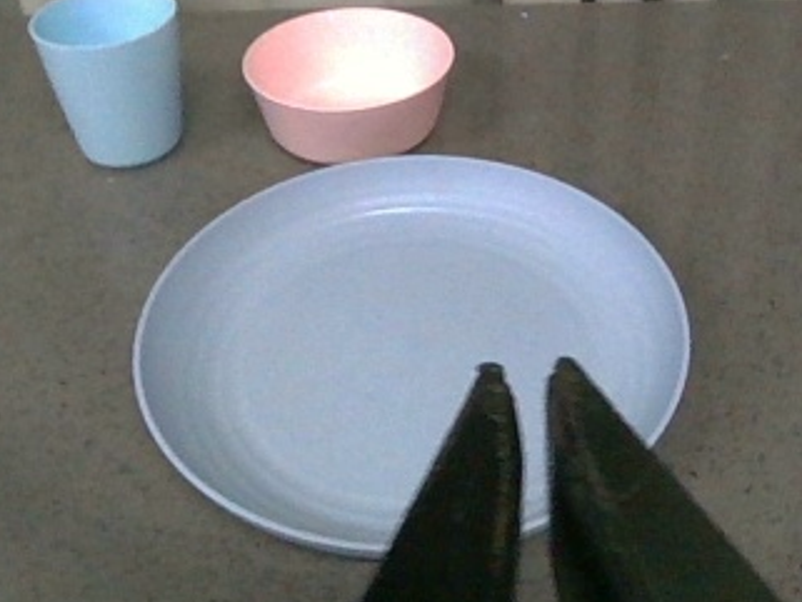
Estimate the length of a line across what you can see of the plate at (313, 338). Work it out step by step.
Real size ≈ 21.9 cm
Edges: (139, 396), (684, 307)
Size in pixels = √((684 - 139)² + (396 - 307)²) = 552 px
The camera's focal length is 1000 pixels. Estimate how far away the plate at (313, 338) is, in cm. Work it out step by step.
Depth = focal length × real size / size in pixels = 1000 × 21.9 / 552 = 39.7 cm
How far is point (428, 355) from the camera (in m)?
0.421
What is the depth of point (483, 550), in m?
0.071
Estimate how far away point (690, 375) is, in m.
0.416
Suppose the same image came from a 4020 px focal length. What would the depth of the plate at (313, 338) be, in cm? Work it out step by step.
Depth = focal length × real size / size in pixels = 4020 × 21.9 / 552 = 159.5 cm
